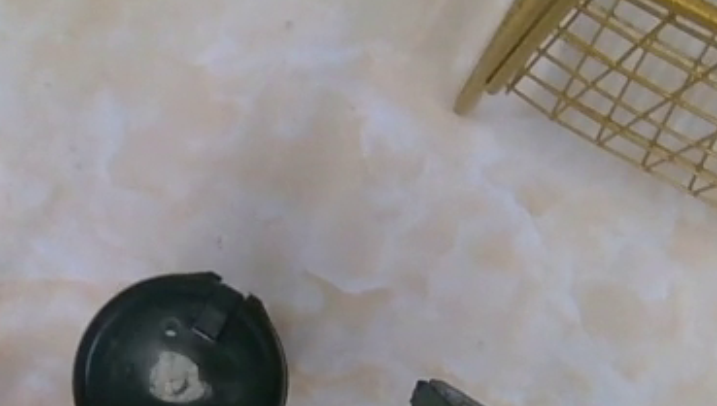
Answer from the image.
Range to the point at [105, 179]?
0.261 meters
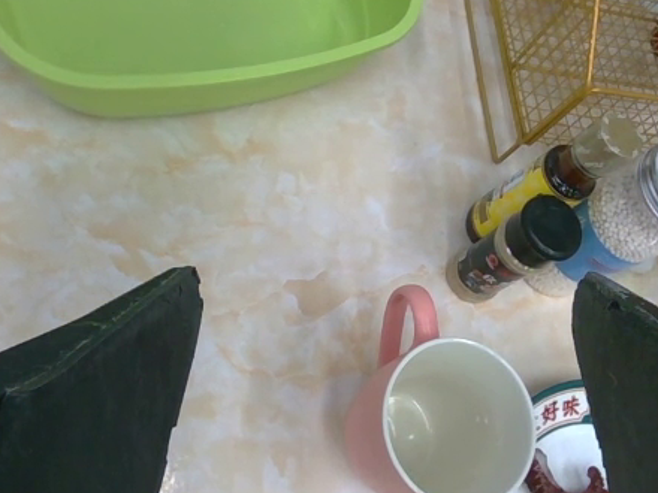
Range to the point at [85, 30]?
0.435 meters
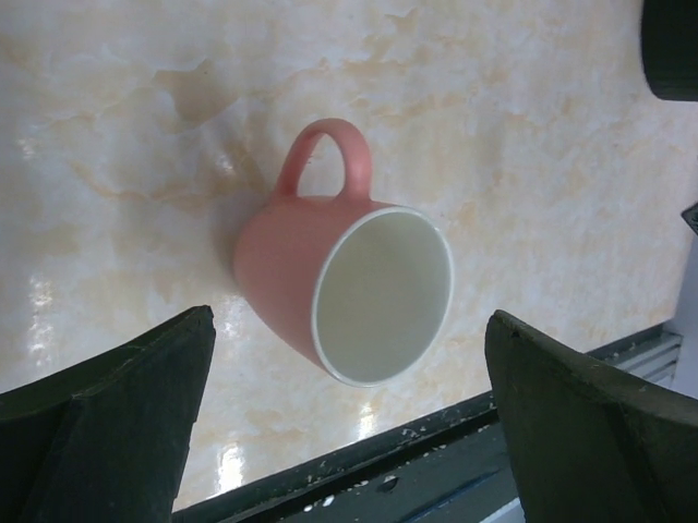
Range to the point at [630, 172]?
0.550 meters
